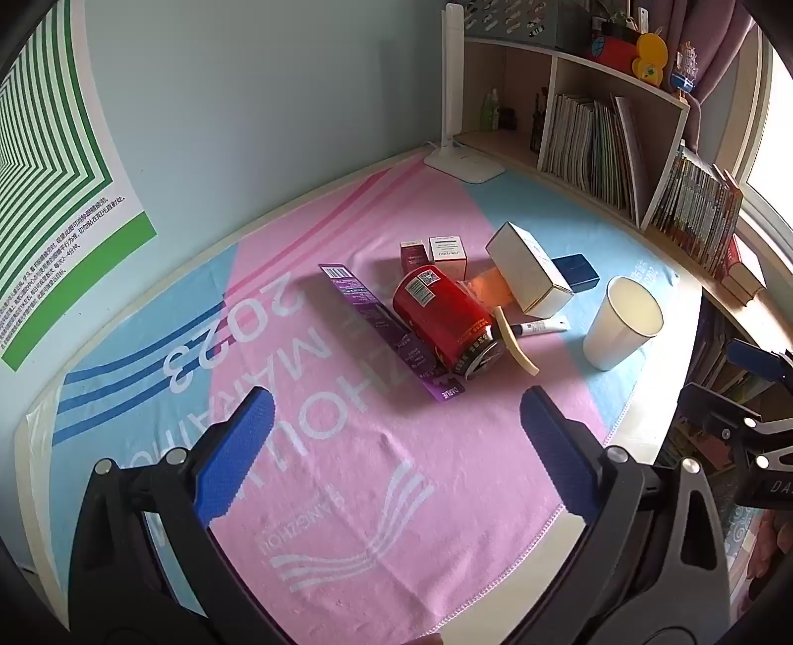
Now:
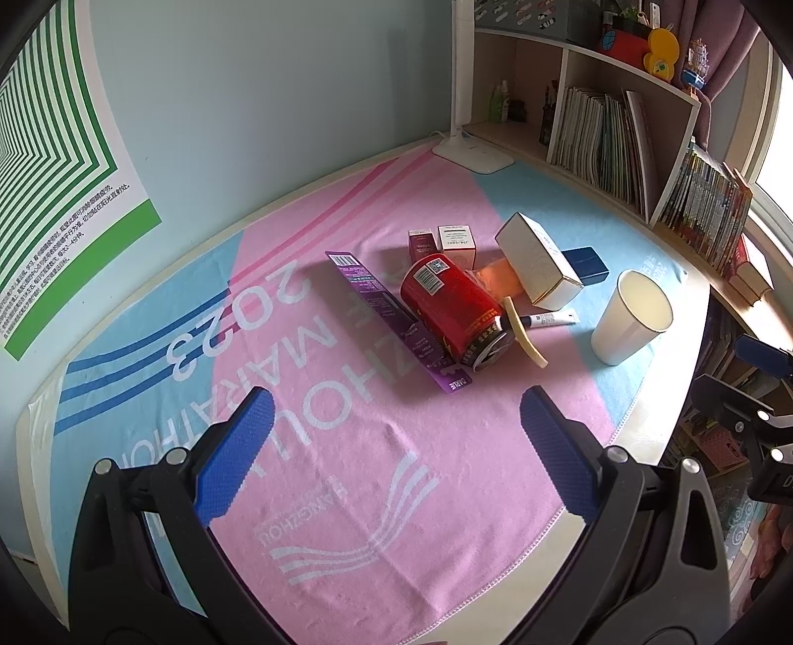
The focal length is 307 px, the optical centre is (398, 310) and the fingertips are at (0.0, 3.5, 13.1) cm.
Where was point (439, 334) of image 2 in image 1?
[431, 344]
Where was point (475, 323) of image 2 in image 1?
[466, 333]
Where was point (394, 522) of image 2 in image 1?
[391, 529]
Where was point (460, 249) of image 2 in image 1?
[451, 260]
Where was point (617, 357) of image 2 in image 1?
[609, 362]
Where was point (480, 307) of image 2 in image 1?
[471, 317]
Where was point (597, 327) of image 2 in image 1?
[589, 333]
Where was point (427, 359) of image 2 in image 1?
[420, 369]
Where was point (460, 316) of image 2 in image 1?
[452, 326]
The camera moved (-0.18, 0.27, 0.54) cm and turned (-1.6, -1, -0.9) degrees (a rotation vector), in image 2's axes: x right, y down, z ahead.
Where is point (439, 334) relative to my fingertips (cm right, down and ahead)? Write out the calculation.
Same point in image 1: (431, 344)
Lens distortion: small
With the camera's turn undone = (431, 344) rotated by (1.6, 1, 0.9) degrees = (436, 336)
Shift in x = 436 - 439 = -3 px, too small to triangulate
Depth ~ 28.1 cm
Right of the camera = (x - centre x) * depth / focal length = (439 - 398) * 28.1 / 307 = 3.8 cm
Down from the camera = (y - centre y) * depth / focal length = (334 - 310) * 28.1 / 307 = 2.2 cm
Offset = (right, down, depth) - fingertips = (3.8, 2.2, 28.1) - (0.0, 3.5, 13.1) = (3.8, -1.3, 15.0) cm
Is that point where the fingertips would close? no
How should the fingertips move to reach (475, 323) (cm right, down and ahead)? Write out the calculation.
Same point in image 1: (466, 333)
Lens distortion: small
With the camera's turn undone = (466, 333) rotated by (1.6, 1, 0.9) degrees = (471, 326)
Shift in x = 471 - 475 = -4 px, too small to triangulate
Depth ~ 25.2 cm
Right of the camera ~ 6.5 cm
Down from the camera ~ 1.1 cm
Offset = (right, down, depth) - fingertips = (6.5, 1.1, 25.2) - (0.0, 3.5, 13.1) = (6.5, -2.4, 12.1) cm
Is that point where the fingertips would close? no
